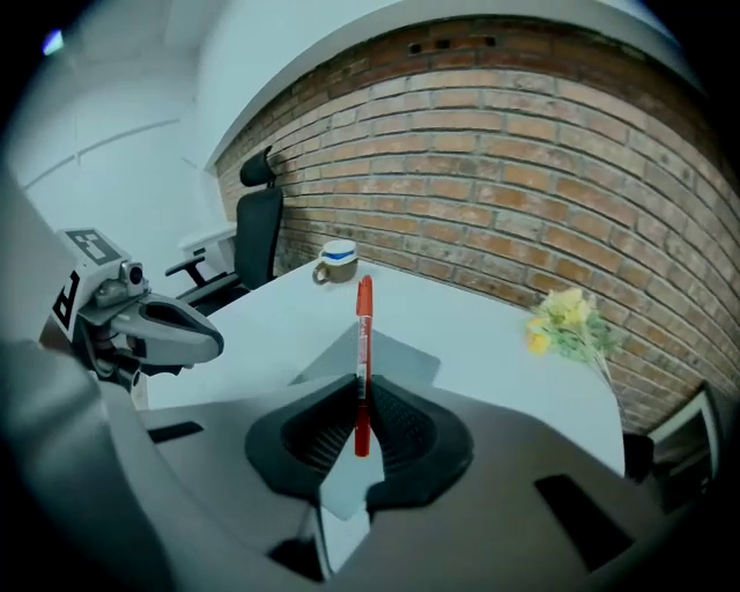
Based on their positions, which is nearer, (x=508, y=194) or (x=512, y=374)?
(x=512, y=374)

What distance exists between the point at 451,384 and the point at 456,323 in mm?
127

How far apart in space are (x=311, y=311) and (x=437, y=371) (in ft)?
0.82

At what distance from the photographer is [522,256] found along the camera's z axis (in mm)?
349

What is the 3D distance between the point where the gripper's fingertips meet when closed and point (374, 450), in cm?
11.7

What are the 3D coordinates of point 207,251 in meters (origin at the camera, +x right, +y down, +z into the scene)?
(-1.912, -0.490, 1.648)

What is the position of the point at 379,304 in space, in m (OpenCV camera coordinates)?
(0.027, 0.025, 0.354)

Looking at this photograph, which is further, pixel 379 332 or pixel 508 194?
pixel 508 194

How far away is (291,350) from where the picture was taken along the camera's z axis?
0.26 meters

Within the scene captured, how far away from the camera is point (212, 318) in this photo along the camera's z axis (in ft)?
1.05

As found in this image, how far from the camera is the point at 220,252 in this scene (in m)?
1.77

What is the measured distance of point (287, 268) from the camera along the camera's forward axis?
1.15 meters

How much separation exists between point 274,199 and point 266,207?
0.238 feet

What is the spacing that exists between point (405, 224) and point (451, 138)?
10.71 inches

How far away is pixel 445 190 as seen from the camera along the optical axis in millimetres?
397

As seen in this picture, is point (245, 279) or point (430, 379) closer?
point (430, 379)

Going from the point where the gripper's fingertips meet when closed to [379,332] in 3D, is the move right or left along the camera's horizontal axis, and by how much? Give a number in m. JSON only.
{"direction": "right", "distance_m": 0.028}

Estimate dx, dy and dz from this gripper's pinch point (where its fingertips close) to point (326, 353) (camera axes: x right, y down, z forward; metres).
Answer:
(-0.054, 0.040, 0.148)

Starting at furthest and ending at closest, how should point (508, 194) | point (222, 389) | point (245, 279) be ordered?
point (245, 279) > point (508, 194) > point (222, 389)

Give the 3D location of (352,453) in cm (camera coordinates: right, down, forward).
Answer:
(-1.5, 16.5, 14.1)

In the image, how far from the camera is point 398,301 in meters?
0.36

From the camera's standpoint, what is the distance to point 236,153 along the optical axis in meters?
0.96

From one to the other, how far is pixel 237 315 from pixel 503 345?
1.717 feet

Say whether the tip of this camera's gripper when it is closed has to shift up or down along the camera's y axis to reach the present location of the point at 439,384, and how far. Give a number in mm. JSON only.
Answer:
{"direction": "down", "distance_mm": 70}

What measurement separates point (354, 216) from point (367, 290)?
54.4 cm

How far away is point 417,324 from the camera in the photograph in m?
0.30

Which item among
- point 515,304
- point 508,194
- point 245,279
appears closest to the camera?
point 508,194
